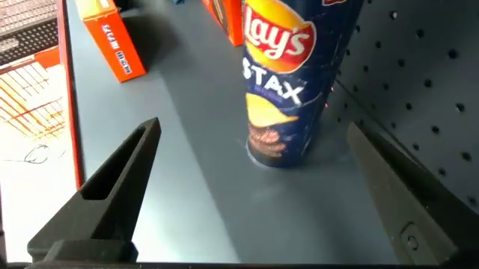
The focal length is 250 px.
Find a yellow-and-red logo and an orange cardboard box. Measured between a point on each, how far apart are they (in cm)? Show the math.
Yellow-and-red logo: at (278, 37), depth ~ 14.1 cm
Orange cardboard box: at (112, 37), depth ~ 30.9 cm
Gap in the image plane ~ 19.0 cm
Depth gap = 30.9 - 14.1 = 16.8 cm
Total distance = sqrt(gap in the image plane**2 + depth gap**2) = sqrt(19.0**2 + 16.8**2) = 25.4 cm
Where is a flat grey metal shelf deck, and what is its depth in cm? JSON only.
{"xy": [194, 202], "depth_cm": 26.8}
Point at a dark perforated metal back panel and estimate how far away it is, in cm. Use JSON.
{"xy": [426, 67], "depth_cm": 17.5}
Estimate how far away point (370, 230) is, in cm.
24.9
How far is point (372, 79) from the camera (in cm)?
22.3
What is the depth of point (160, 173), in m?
0.287
